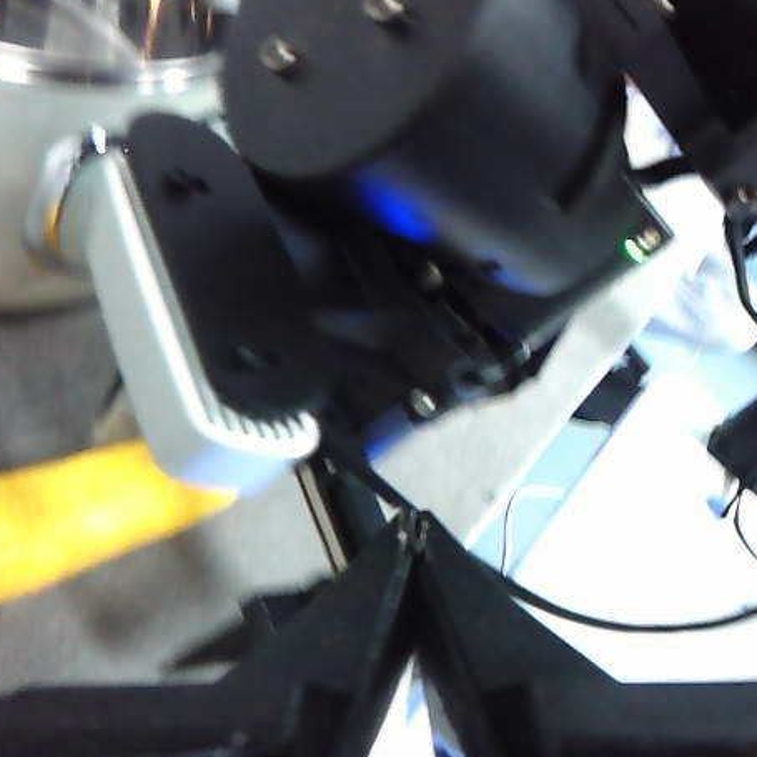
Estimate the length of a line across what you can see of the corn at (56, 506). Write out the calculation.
Real size ≈ 4.2 cm
Edges: (44, 463), (76, 573)
Size in pixels = √((76 - 44)² + (573 - 463)²) = 115 px
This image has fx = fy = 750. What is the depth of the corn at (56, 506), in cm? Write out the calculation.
Depth = focal length × real size / size in pixels = 750 × 4.2 / 115 = 27.4 cm
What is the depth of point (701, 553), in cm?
46.6
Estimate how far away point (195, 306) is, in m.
0.14
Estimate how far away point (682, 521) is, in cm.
47.6
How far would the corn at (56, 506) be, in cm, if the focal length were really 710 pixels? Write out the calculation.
Depth = focal length × real size / size in pixels = 710 × 4.2 / 115 = 25.9 cm
